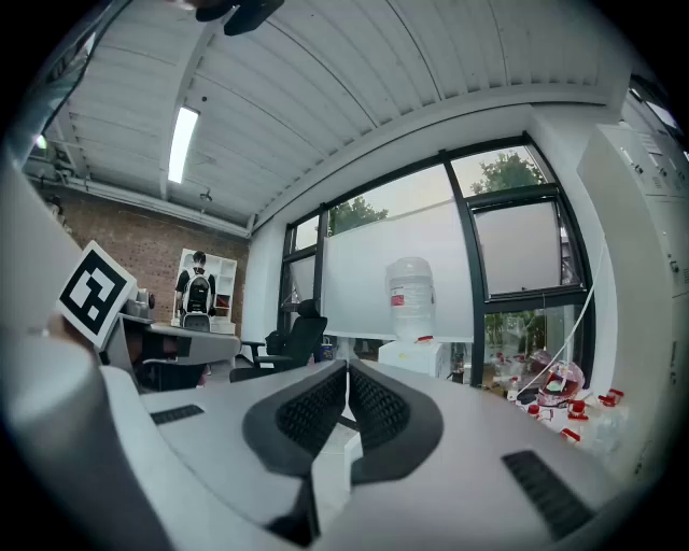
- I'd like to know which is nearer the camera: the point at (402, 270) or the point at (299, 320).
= point at (402, 270)
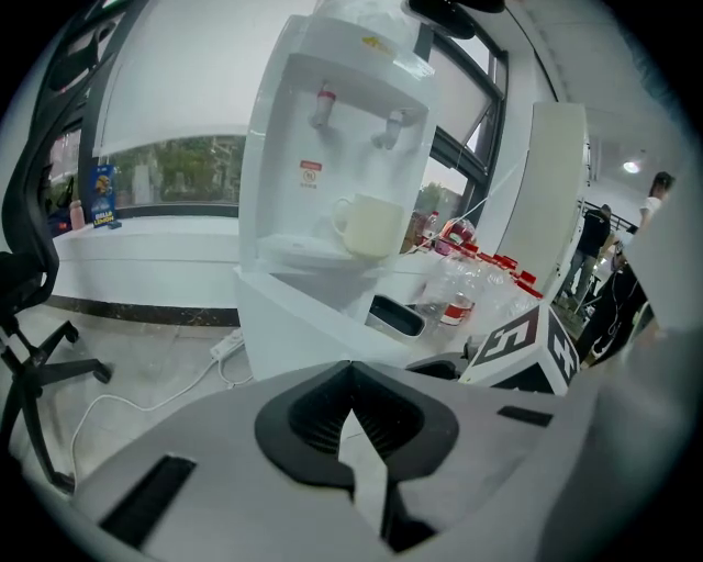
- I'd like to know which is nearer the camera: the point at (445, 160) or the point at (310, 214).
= point at (310, 214)
